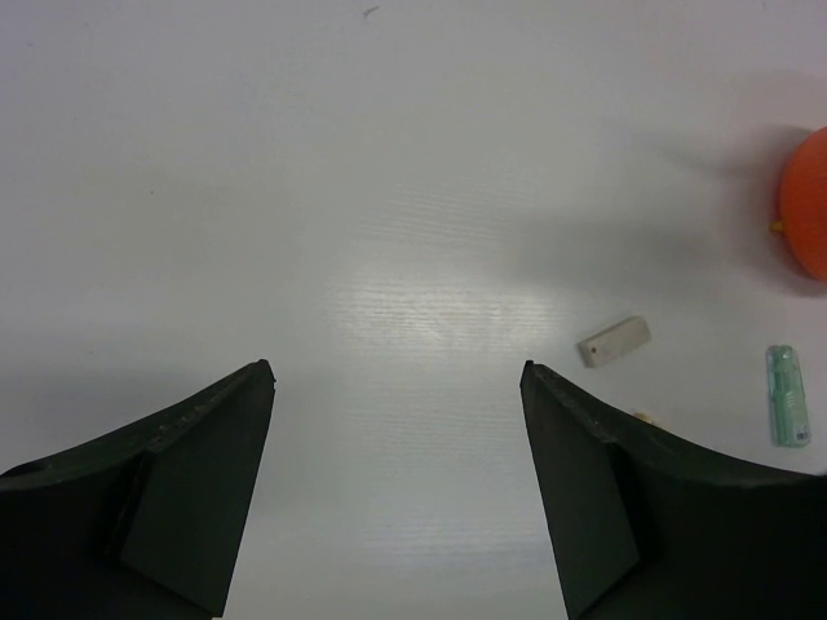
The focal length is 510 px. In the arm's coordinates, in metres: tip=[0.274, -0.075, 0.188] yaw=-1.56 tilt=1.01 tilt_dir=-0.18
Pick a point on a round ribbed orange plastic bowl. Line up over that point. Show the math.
Round ribbed orange plastic bowl: at (803, 196)
Spot straight below the gripper: (326, 372)
Error right in the image ≈ 0.369 m
Error up in the image ≈ 0.134 m
Image right, in the arm's axes = (cos(yaw), sin(yaw)) = (cos(-1.56), sin(-1.56)) = (0.011, -1.000)
Image up, in the arm's axes = (-sin(yaw), cos(yaw)) = (1.000, 0.011)
Move = error right · image right + error up · image up = 0.369 · (0.011, -1.000) + 0.134 · (1.000, 0.011) = (0.138, -0.368) m
New position = tip + move = (0.274, -0.075) + (0.138, -0.368) = (0.412, -0.443) m
Distance to move = √(0.138² + (-0.368)²) = 0.393 m
Lined up to begin with (within 0.02 m)? 0.393 ≥ 0.02, so no
